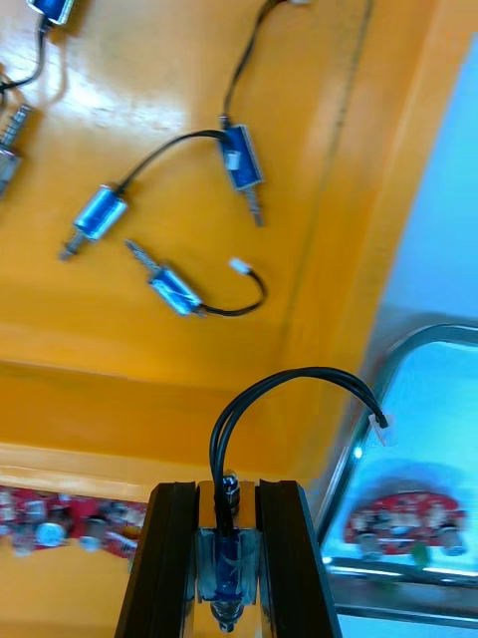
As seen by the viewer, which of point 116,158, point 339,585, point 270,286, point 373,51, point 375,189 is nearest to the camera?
point 375,189

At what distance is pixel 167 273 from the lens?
0.716 ft

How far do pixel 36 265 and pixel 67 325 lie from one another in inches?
1.58

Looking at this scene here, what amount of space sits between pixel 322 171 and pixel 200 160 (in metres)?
0.066

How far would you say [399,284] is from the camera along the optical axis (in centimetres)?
24.0

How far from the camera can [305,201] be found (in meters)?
0.218

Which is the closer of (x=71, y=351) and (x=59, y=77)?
(x=59, y=77)

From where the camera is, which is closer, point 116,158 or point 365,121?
point 365,121

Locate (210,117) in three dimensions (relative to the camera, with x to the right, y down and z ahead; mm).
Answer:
(-10, -99, 201)

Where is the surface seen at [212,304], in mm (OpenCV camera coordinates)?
(-10, -3, 240)

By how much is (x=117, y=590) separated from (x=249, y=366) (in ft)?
0.806

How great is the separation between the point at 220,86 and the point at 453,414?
0.260 meters

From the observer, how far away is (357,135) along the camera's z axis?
7.26 inches

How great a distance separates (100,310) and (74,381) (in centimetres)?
5.0

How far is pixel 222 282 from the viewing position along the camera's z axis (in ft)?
0.770

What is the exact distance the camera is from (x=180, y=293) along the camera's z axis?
221 millimetres

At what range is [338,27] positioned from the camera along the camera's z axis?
0.189m

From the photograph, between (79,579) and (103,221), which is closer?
(103,221)

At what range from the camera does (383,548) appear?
0.316 metres

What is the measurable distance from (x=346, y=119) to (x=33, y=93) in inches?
6.29

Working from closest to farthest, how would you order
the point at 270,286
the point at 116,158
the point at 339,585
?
1. the point at 116,158
2. the point at 270,286
3. the point at 339,585

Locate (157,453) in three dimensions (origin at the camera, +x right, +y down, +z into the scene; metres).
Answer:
(-0.038, 0.076, 0.206)

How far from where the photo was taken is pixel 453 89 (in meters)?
0.141
